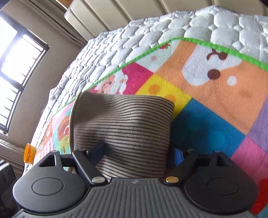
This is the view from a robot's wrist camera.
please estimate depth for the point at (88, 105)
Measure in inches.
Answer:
6.5 inches.
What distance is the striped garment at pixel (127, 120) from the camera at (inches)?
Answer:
5.1 inches.
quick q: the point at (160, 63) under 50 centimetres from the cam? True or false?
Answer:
True.
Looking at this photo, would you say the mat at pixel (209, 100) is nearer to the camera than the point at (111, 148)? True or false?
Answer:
False.
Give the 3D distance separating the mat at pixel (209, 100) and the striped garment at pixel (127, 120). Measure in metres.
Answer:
0.119 metres.
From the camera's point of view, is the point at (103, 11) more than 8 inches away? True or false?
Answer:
True.
